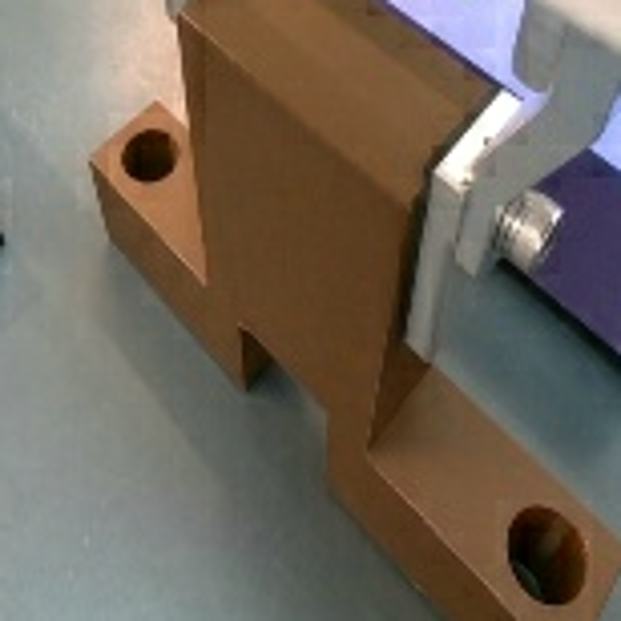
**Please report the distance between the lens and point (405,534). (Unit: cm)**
Approximately 17.1 centimetres

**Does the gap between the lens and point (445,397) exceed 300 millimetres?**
No

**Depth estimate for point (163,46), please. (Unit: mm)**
Approximately 278 millimetres

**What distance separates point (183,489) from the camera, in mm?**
Approximately 192 millimetres

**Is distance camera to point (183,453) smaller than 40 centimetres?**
Yes

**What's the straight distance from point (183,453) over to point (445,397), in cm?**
Approximately 8.2 centimetres

